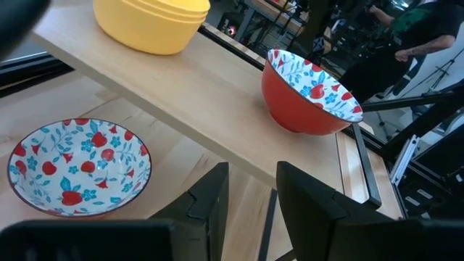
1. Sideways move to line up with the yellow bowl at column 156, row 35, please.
Best guess: 8.4 centimeters left.
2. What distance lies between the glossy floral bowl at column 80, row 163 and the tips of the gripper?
The gap is 24.9 centimeters.
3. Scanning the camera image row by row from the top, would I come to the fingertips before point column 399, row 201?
Yes.
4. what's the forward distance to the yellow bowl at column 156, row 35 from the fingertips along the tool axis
Still 14.5 centimeters.
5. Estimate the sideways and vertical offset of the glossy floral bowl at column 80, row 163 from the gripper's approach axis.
Go 18.9 centimeters left and 7.1 centimeters down.
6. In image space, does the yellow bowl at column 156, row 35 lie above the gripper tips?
Yes.
